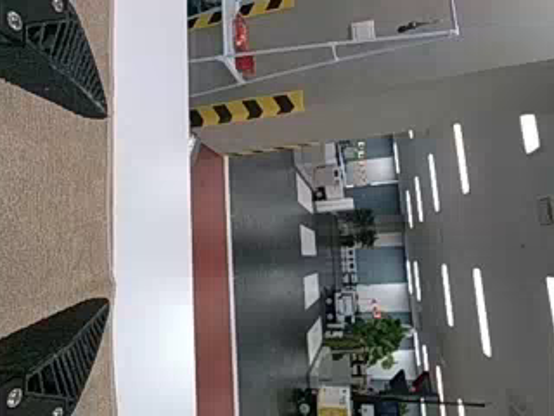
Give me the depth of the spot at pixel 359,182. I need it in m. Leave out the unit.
10.93
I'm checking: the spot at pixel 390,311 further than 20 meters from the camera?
no
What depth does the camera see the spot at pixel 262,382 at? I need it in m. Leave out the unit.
3.81
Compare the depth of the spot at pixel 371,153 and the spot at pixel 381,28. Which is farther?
spot at pixel 371,153
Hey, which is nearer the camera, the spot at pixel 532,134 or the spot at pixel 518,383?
spot at pixel 532,134
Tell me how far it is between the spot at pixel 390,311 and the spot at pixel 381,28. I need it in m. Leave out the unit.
10.00
